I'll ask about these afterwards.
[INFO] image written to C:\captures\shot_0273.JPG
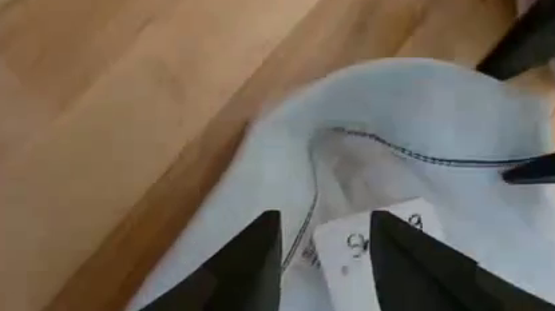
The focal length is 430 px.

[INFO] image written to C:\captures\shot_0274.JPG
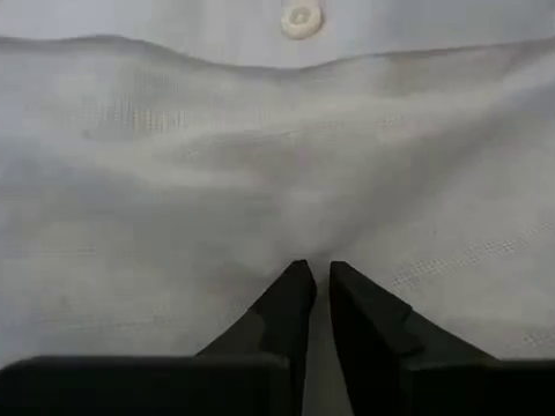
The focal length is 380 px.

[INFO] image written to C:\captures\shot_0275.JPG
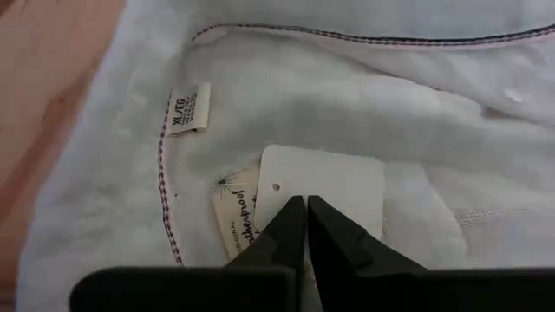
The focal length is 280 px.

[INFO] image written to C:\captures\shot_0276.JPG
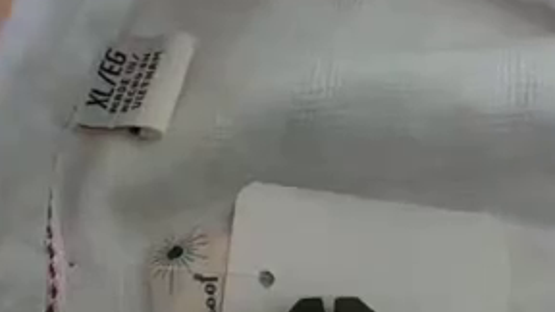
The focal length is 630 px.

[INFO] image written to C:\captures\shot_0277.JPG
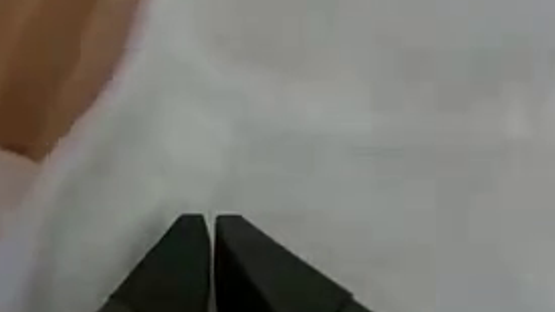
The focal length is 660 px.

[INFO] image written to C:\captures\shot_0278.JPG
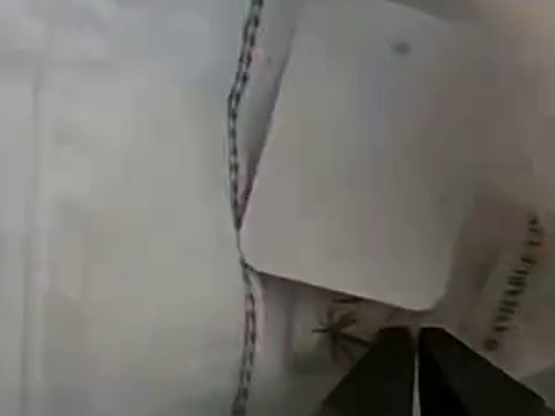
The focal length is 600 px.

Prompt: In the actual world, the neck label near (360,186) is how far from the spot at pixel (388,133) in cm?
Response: ~1cm.

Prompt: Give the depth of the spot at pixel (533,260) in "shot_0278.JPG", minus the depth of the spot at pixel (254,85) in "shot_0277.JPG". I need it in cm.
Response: -3cm.

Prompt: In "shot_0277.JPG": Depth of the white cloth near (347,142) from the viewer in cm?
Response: ~15cm.

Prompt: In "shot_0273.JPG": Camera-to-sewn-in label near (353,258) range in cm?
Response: ~16cm.

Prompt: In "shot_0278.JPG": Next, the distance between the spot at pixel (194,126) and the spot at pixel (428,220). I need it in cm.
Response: ~4cm.

